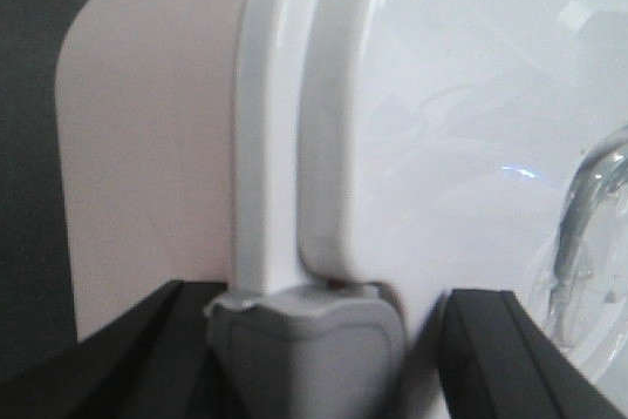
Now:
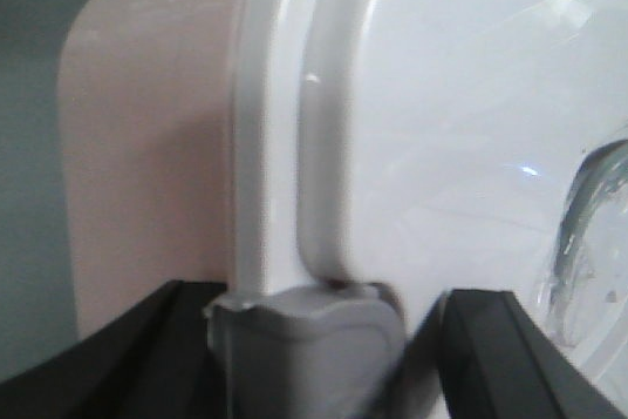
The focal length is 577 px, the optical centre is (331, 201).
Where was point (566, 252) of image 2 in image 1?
[565, 253]
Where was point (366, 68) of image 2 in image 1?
[369, 64]
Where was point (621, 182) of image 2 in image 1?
[620, 183]
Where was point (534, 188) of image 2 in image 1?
[535, 186]
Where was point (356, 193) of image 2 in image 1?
[359, 188]
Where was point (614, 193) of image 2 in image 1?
[613, 193]
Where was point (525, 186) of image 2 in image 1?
[526, 183]
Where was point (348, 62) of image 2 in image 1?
[351, 58]
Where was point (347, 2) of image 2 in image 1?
out of view
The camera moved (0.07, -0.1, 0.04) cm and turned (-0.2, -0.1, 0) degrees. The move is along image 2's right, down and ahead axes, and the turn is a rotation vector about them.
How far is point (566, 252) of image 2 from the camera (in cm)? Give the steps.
Match in image 1: (565, 253)
Lens distortion: small
With the camera's turn undone = (565, 253) rotated by (0.2, 0.1, 0) degrees = (566, 251)
Shift in y = 251 - 252 = -1 px, too small to triangulate
Depth: about 16.1 cm
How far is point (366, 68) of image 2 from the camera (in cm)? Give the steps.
Match in image 1: (369, 64)
Lens distortion: small
With the camera's turn undone = (369, 64) rotated by (0.2, 0.1, 0) degrees = (370, 62)
Shift in y = 62 - 68 = -6 px, too small to triangulate
Depth: about 8.8 cm
